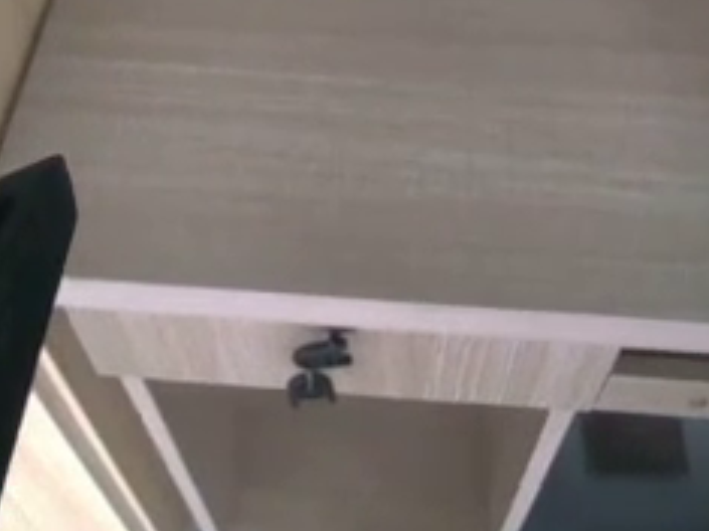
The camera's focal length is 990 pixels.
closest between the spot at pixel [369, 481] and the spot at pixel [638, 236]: The spot at pixel [638, 236].
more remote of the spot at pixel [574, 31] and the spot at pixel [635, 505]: The spot at pixel [635, 505].
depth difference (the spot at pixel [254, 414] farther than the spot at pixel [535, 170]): 22.1 inches.
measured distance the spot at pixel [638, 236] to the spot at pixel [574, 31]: 5.2 inches.
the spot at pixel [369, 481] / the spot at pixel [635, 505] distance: 13.0 inches.
